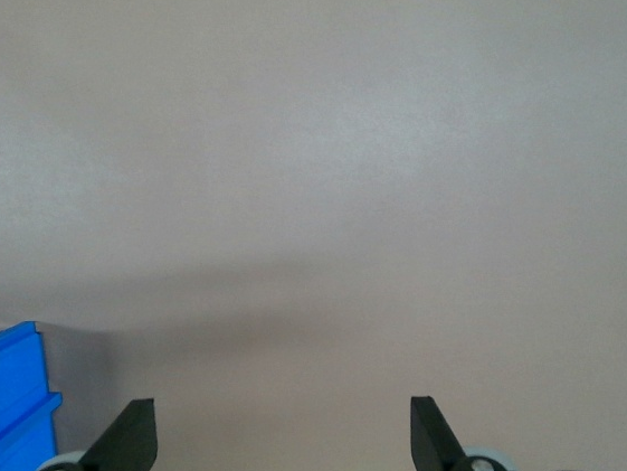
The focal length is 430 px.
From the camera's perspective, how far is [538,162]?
0.612 m

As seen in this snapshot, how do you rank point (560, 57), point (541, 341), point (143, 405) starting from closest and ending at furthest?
1. point (143, 405)
2. point (560, 57)
3. point (541, 341)

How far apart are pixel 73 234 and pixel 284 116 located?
0.357 metres

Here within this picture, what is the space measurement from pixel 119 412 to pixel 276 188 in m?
0.429

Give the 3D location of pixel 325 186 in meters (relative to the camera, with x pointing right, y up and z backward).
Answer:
(0.017, 0.070, -0.622)

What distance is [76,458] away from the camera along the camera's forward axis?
12.0cm

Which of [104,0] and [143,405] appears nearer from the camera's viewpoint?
[143,405]

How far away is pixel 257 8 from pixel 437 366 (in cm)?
57.6

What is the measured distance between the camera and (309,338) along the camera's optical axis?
0.648 meters

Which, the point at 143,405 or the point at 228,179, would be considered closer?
the point at 143,405

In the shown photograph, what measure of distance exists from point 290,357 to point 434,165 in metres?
0.354

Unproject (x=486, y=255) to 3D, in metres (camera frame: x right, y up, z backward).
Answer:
(0.252, -0.029, -0.629)

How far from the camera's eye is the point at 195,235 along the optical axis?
2.078 ft

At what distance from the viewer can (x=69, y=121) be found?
0.618 metres

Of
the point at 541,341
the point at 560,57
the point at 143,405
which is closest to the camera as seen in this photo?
the point at 143,405

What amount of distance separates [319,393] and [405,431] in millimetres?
148

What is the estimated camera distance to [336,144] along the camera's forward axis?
0.615m

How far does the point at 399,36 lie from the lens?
23.50 inches

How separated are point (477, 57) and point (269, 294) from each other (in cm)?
44.4

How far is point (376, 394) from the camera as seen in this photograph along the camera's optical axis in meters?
0.656

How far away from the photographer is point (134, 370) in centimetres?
65.8

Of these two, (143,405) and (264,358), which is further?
(264,358)

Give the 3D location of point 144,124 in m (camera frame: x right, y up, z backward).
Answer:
(-0.240, 0.157, -0.617)
